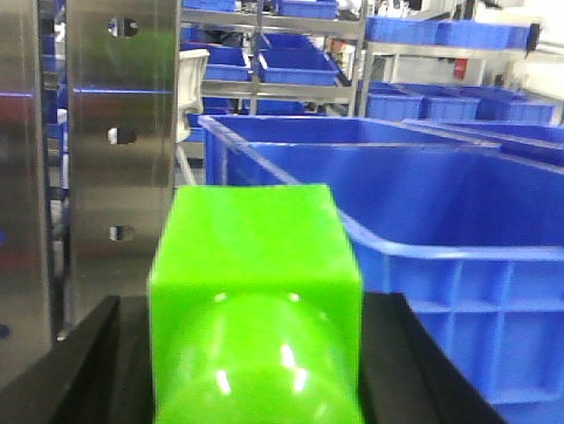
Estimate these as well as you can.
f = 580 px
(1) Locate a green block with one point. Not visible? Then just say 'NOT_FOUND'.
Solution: x=255, y=257
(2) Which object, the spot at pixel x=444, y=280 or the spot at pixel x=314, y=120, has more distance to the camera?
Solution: the spot at pixel x=314, y=120
